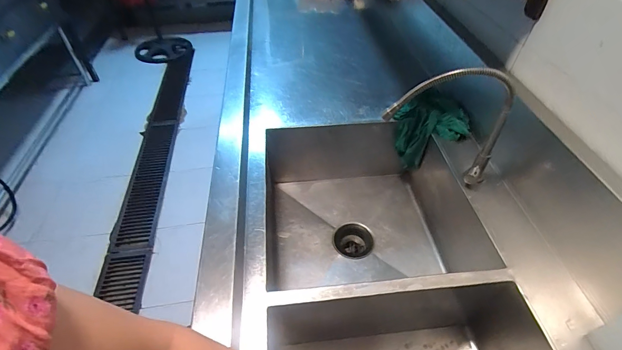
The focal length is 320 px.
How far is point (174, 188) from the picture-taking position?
6.107 ft

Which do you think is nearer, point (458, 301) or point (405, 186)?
point (458, 301)

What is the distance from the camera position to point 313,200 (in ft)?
3.185

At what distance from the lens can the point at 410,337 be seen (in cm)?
70.5

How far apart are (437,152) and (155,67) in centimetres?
220.4

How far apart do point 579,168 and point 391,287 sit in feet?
1.544

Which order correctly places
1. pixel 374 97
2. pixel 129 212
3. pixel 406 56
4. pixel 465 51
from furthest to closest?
pixel 129 212, pixel 406 56, pixel 374 97, pixel 465 51

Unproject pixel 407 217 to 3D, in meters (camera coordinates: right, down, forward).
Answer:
(0.276, 0.121, 0.918)

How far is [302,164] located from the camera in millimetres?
964

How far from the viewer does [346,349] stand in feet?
2.251

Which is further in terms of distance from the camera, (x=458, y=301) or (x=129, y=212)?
(x=129, y=212)

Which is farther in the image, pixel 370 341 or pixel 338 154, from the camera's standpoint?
pixel 338 154

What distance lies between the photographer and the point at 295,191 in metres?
0.997

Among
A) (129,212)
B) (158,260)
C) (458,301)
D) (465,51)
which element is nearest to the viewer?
(458,301)

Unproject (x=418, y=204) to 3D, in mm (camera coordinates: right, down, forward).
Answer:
(316, 88, 949)

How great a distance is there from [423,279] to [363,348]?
237 mm

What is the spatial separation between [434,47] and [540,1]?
0.300 meters

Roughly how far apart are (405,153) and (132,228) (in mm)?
2217

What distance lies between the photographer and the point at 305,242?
0.868m

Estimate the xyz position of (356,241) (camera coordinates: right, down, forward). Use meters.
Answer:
(0.128, 0.189, 0.913)

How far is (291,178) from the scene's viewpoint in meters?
0.993

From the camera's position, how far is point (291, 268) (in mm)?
821

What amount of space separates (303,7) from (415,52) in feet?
2.877
